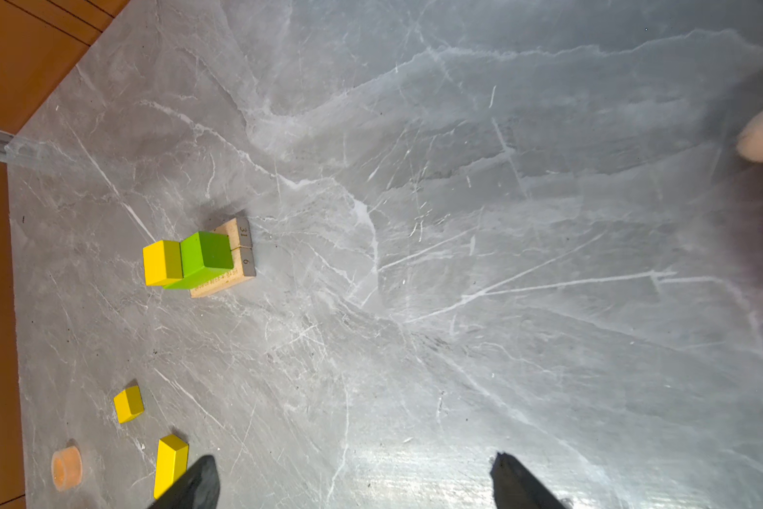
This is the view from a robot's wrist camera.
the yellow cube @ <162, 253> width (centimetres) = 3.1
